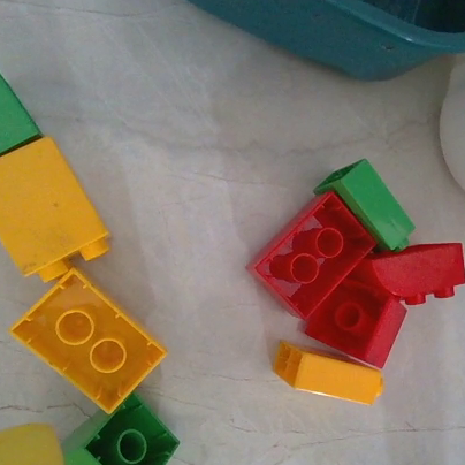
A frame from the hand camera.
Sweeping the yellow lego at pixel column 27, row 191 away from the green brick at pixel column 359, row 185 means moving it which way in the image, right or left?
A: right
B: left
Answer: B
A guess about which side of the yellow lego at pixel column 27, row 191 the green brick at pixel column 359, row 185 is on turned out correct. Which side was guessed, left or right?
A: right
B: left
Answer: A
